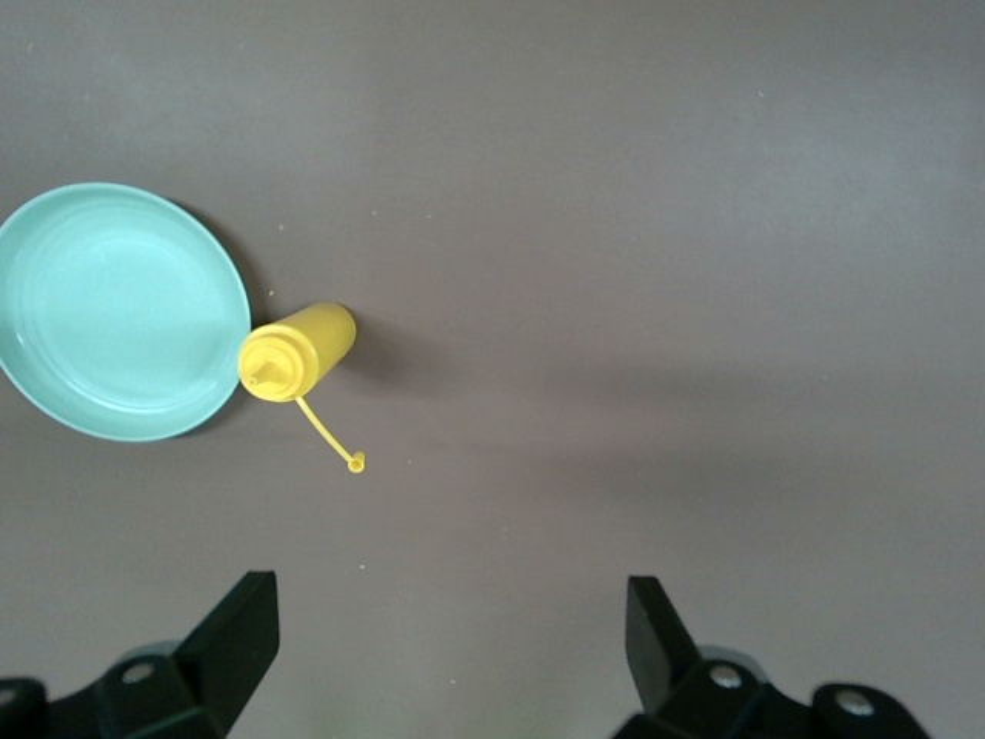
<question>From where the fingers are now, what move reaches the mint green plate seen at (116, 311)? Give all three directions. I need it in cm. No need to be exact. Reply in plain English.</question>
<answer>29 cm left, 7 cm up and 32 cm forward from the fingertips.</answer>
